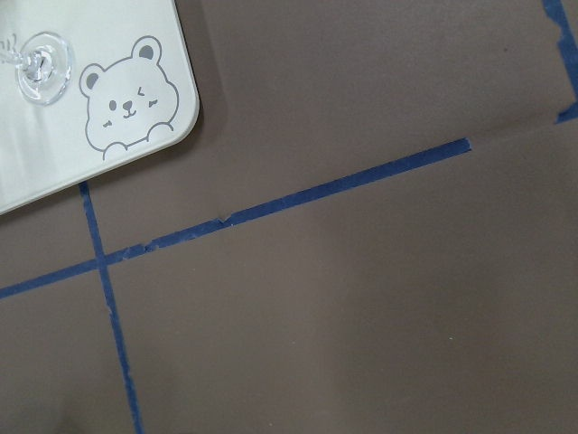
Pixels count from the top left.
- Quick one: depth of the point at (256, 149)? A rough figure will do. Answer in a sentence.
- The camera is 34 centimetres from the point at (256, 149).
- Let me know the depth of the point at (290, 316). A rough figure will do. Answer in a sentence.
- The depth is 33 centimetres.
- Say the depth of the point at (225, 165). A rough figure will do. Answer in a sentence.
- Its depth is about 34 centimetres.
